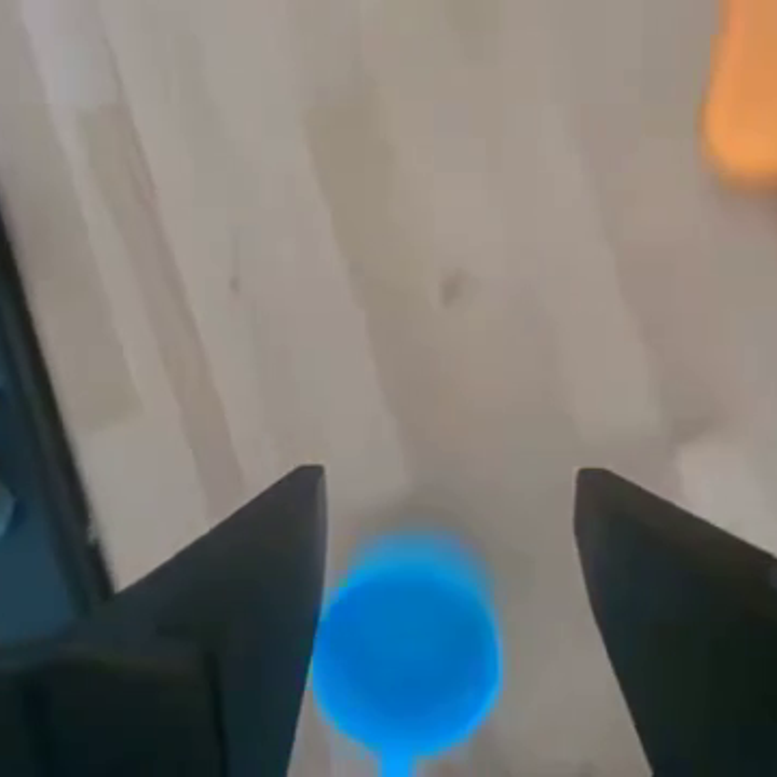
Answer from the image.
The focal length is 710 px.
Query: my fingertips and the mug at (x=404, y=646), less than 6.8 inches apart?
Result: No
